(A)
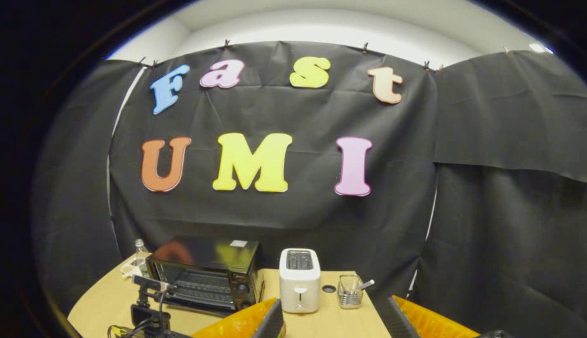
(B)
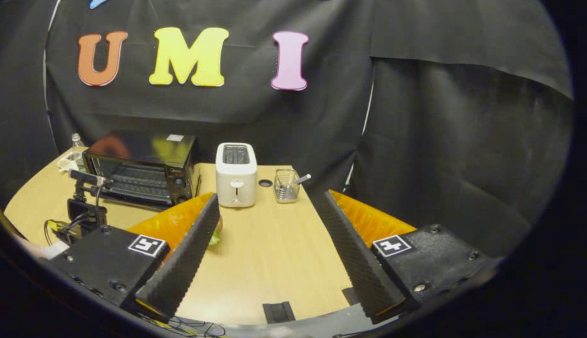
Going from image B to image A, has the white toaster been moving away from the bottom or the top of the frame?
the top
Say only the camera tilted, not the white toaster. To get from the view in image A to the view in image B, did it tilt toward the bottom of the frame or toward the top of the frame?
toward the bottom of the frame
